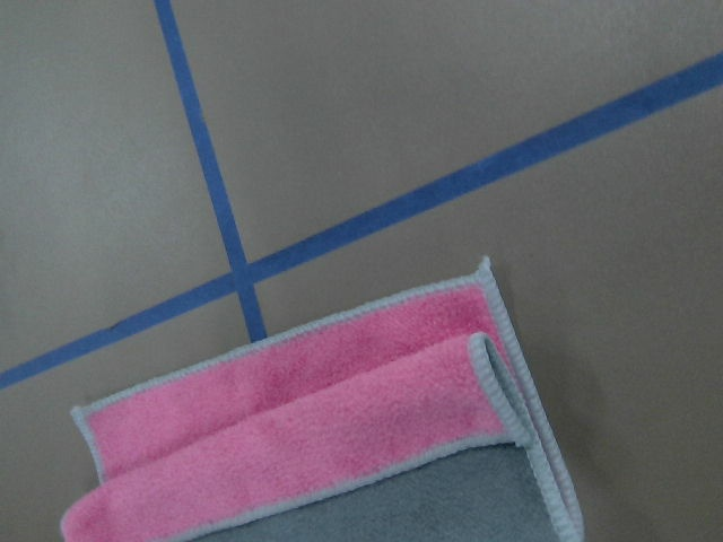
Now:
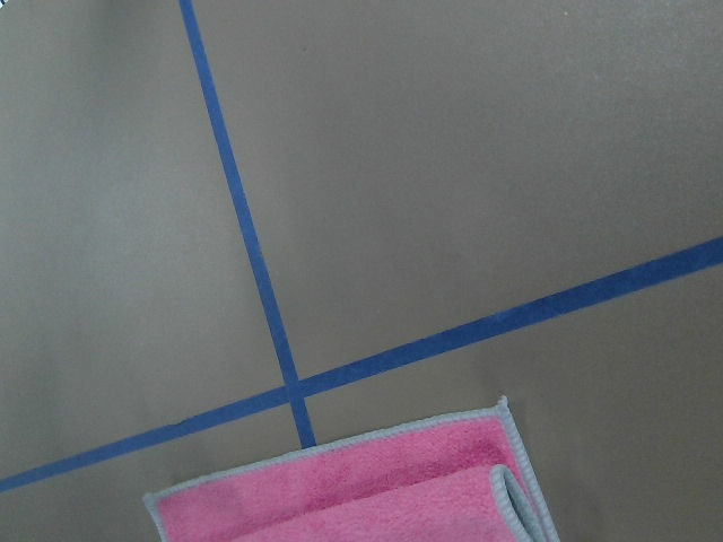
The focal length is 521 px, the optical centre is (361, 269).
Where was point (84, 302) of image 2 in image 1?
[9, 199]
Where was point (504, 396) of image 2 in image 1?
[486, 259]
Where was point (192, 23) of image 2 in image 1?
out of view
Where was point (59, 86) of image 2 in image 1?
out of view
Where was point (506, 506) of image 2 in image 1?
[488, 376]
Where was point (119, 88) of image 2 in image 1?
out of view
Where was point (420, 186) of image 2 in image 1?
[390, 19]
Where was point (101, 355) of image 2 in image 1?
[28, 257]
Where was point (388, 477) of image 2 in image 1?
[348, 366]
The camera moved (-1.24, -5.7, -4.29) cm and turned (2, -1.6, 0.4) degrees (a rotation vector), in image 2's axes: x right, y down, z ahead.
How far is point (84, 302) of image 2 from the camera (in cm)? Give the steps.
Match in image 1: (9, 199)
Lens distortion: small
Without the rotation = (9, 199) rotated by (-2, 1.6, -0.4) degrees = (31, 221)
Parallax in y = 221 - 302 = -81 px
Pixels from centre = 221 - 269 = -48 px
Depth = (focal length · move down - pixels from centre · move ahead) / parallax = (521 · (-5.7) - (-48) · (-4.29)) / (-81) = (-2969.7 - 205.92) / (-81) = -3175.62 / (-81) = 39.2 cm
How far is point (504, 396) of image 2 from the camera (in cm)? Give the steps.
Match in image 1: (486, 259)
Lens distortion: small
Without the rotation = (486, 259) rotated by (-2, 1.6, -0.4) degrees = (501, 276)
Parallax in y = 276 - 396 = -120 px
Pixels from centre = 276 - 269 = 7 px
Depth = (focal length · move down - pixels from centre · move ahead) / parallax = (521 · (-5.7) - 7 · (-4.29)) / (-120) = (-2969.7 - (-30.03)) / (-120) = -2939.67 / (-120) = 24.5 cm
